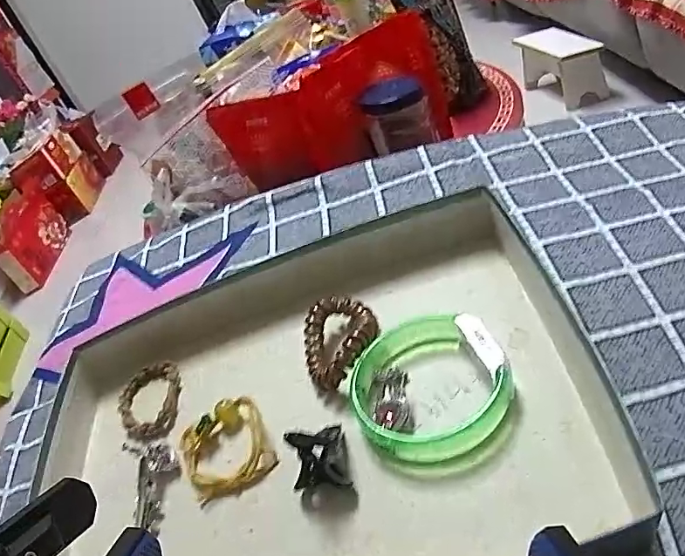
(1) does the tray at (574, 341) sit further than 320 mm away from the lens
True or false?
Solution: false
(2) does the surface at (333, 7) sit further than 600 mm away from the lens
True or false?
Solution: true
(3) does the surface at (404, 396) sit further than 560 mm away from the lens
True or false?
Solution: false
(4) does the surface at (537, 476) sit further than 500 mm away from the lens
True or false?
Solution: false
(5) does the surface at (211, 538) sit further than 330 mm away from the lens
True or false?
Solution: false
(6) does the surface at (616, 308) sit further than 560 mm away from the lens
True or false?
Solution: false
